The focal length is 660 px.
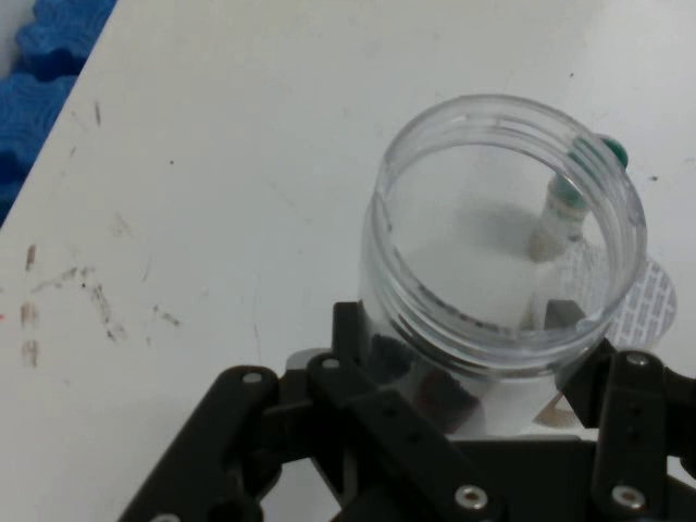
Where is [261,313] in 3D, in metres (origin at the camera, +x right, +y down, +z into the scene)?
(-0.063, 0.038, 0.472)

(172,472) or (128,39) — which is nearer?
(172,472)

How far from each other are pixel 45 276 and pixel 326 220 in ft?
0.700

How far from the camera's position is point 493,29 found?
65.7cm

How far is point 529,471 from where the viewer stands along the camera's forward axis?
4.38 inches

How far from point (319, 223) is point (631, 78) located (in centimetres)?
33.4

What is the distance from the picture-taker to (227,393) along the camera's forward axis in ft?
0.446

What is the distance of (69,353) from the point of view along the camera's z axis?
1.492 feet

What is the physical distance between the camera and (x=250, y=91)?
60.5 centimetres

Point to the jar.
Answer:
(496,244)

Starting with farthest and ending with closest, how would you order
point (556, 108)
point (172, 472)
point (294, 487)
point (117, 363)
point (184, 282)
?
point (556, 108) > point (184, 282) > point (117, 363) > point (294, 487) > point (172, 472)

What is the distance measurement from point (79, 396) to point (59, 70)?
436mm

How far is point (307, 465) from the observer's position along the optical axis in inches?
16.19

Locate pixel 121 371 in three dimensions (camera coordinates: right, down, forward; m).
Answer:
(-0.154, 0.075, 0.448)

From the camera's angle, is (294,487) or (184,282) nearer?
(294,487)

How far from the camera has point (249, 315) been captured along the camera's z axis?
471mm

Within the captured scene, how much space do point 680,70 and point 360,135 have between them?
31.5 centimetres

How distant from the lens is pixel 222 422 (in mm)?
125
